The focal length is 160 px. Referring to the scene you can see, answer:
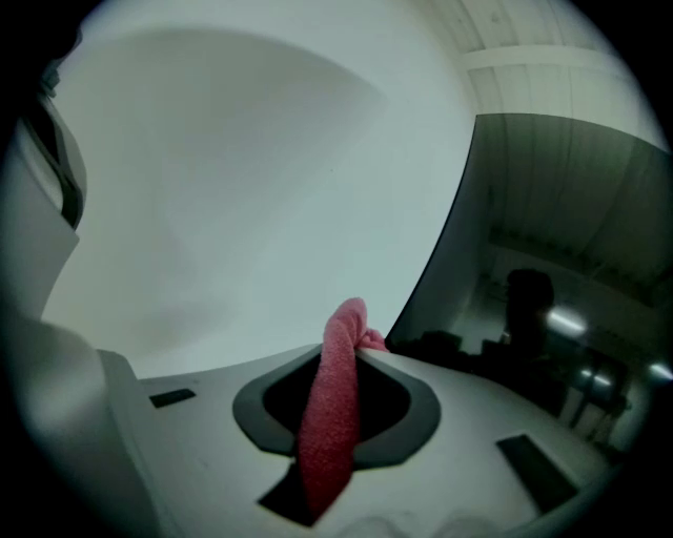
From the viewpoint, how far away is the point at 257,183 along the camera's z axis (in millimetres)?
152

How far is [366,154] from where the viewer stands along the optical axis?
196 millimetres

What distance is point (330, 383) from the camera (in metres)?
0.07

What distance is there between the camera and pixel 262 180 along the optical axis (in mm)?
153

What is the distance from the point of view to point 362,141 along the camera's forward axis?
19.0cm

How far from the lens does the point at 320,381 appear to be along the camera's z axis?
0.07 metres

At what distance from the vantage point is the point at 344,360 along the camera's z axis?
8.2 cm

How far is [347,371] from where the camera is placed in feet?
0.25
